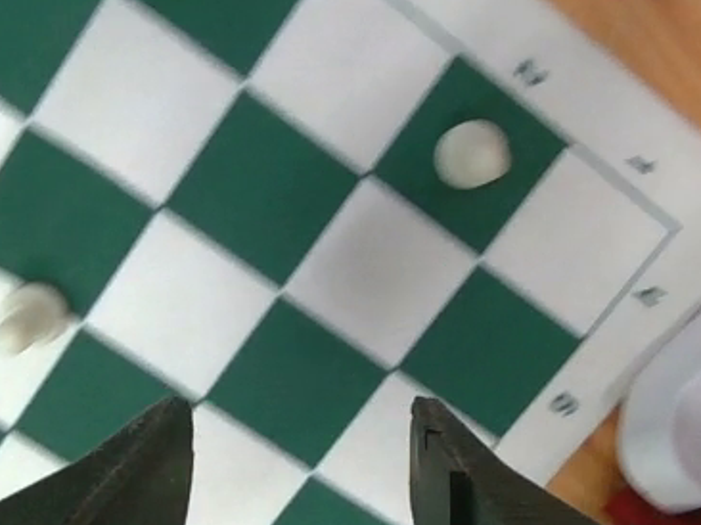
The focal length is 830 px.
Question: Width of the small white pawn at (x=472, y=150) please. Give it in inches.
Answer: I'd say 0.7 in.

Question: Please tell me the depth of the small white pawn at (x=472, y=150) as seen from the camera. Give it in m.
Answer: Close to 0.202 m.

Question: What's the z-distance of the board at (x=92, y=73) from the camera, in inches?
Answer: The board at (x=92, y=73) sits about 7.7 in away.

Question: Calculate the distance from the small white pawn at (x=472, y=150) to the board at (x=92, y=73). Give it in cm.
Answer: 9.3 cm

